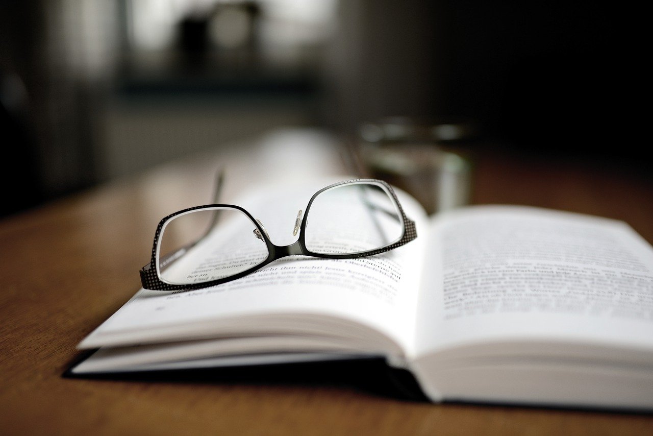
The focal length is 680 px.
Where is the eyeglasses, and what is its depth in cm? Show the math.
Location: (252, 247)
Edges: (140, 270), (403, 212)
Apparent span = sqrt((403 - 140)^2 + (270 - 212)^2) = 269 px
True span ≈ 13.6 cm
Distance from the camera = focal length * true span / apparent span = 680 * 13.6 / 269 = 34.4 cm
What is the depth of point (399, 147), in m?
0.474
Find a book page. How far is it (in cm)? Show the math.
Location: (286, 290)
Edges: (79, 345), (419, 269)
Apparent span = sqrt((419 - 79)^2 + (345 - 269)^2) = 348 px
True span ≈ 14.3 cm
Distance from the camera = focal length * true span / apparent span = 680 * 14.3 / 348 = 27.9 cm
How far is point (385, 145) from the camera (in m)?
0.474
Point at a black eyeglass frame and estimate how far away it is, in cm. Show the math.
Location: (273, 249)
Edges: (142, 268), (414, 221)
Apparent span = sqrt((414 - 142)^2 + (268 - 221)^2) = 276 px
True span ≈ 12.8 cm
Distance from the camera = focal length * true span / apparent span = 680 * 12.8 / 276 = 31.5 cm
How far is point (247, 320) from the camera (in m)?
0.264
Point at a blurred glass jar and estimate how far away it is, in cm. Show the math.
Location: (417, 160)
Edges: (357, 136), (471, 182)
Apparent span = sqrt((471 - 357)^2 + (182 - 136)^2) = 123 px
True span ≈ 8.5 cm
Distance from the camera = focal length * true span / apparent span = 680 * 8.5 / 123 = 47.0 cm
